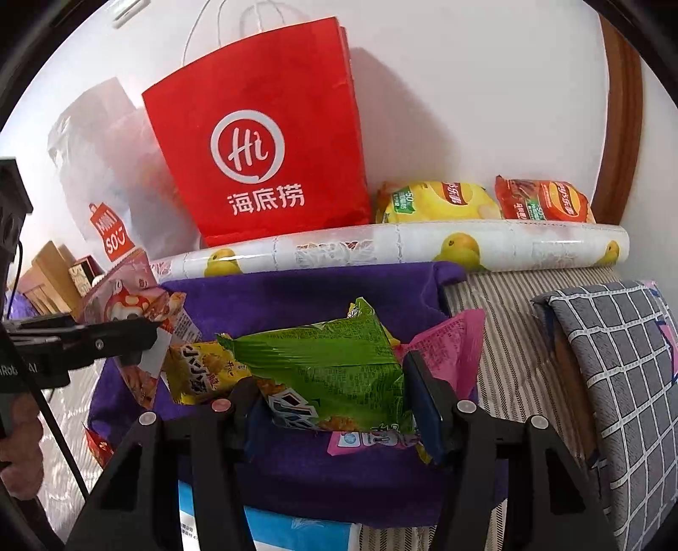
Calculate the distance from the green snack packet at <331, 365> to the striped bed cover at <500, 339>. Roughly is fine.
Roughly 0.19m in a straight line.
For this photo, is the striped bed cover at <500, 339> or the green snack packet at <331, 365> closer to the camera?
The green snack packet sits closer.
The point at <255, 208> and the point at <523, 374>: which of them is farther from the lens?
The point at <255, 208>.
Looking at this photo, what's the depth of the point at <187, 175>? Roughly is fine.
Depth: 0.25m.
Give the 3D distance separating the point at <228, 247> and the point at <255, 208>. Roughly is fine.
I'd say 0.06m.
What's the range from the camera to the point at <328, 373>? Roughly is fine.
It's about 0.09m away.
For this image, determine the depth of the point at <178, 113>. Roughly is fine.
The depth is 0.19m.
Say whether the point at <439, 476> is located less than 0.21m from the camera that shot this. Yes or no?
yes
